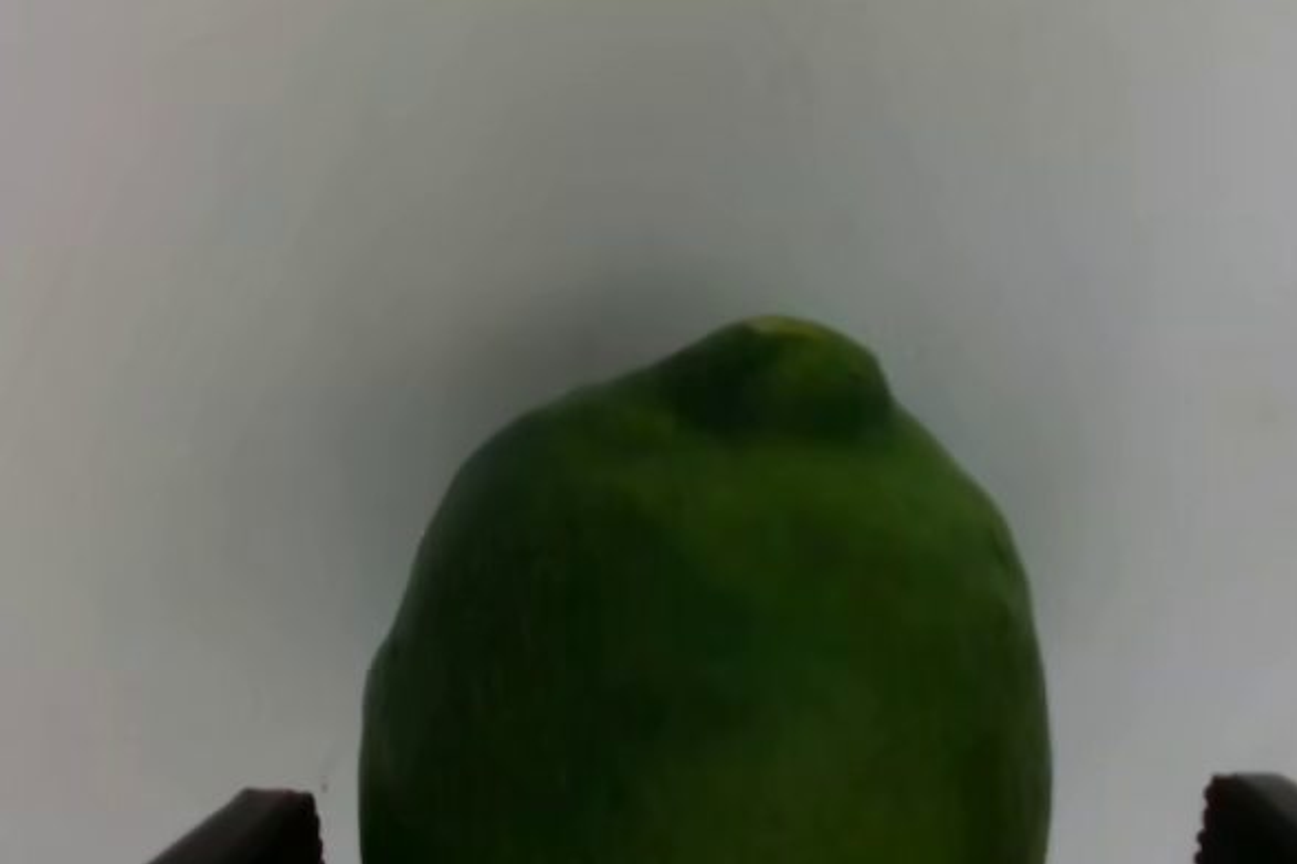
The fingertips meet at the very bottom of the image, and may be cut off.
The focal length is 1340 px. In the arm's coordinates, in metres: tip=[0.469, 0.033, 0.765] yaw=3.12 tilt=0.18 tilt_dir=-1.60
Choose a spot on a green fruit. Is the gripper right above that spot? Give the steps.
Green fruit: pixel (710, 752)
Spot straight below the gripper: (755, 825)
Gap right in the picture: about -0.003 m
Gap up in the picture: about 0.019 m
Picture right, in the arm's axes = (cos(yaw), sin(yaw)) = (cos(3.12), sin(3.12)) = (-1.000, 0.022)
Picture up, in the arm's axes = (-sin(yaw), cos(yaw)) = (-0.022, -1.000)
Move = gap right * picture right + gap up * picture up = -0.003 * (-1.000, 0.022) + 0.019 * (-0.022, -1.000) = (0.003, -0.019) m
Goal = tip + move = (0.469, 0.033) + (0.003, -0.019) = (0.472, 0.014) m
Length of the move = sqrt(0.003^2 + (-0.019)^2) = 0.019 m
Lined up (within 0.02 m)? 0.019 < 0.02, so yes
